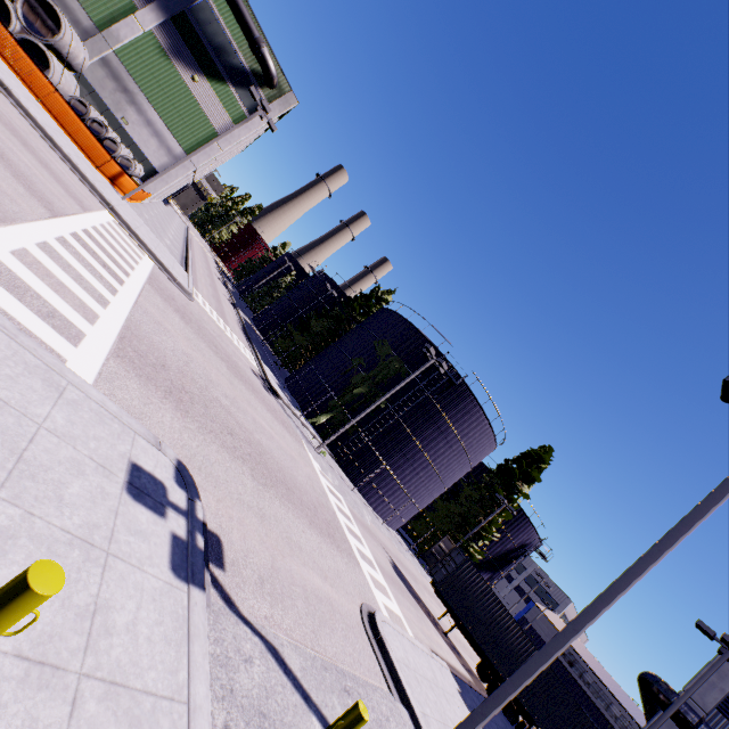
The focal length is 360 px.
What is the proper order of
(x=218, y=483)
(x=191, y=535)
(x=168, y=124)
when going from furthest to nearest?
(x=168, y=124) → (x=218, y=483) → (x=191, y=535)

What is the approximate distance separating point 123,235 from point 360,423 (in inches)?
772

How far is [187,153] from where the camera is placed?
28.5 metres

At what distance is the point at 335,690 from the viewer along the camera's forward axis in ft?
21.8

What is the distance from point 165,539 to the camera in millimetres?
5074

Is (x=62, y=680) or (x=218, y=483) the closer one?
(x=62, y=680)

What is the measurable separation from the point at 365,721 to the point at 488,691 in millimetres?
21862

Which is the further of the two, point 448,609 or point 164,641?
point 448,609

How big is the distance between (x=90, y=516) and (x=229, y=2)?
34.4 metres

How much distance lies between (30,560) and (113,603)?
0.92 metres

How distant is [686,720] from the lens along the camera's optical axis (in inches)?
581

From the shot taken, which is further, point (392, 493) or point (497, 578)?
point (497, 578)

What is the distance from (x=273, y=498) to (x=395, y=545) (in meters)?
20.6

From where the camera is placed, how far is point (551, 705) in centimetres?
1959

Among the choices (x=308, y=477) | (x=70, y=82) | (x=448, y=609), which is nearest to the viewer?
(x=308, y=477)

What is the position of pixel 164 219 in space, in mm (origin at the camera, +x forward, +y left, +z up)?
(37875, 20772, 15091)

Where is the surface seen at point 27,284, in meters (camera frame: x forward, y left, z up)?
(6.82, 6.30, 1.50)

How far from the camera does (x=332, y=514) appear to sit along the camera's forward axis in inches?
641

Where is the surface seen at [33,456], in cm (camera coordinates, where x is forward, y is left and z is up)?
(406, 369, -102)

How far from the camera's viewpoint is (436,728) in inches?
371

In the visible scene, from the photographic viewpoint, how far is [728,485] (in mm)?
6461

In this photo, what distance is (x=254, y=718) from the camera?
457 centimetres

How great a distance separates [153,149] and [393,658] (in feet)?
113
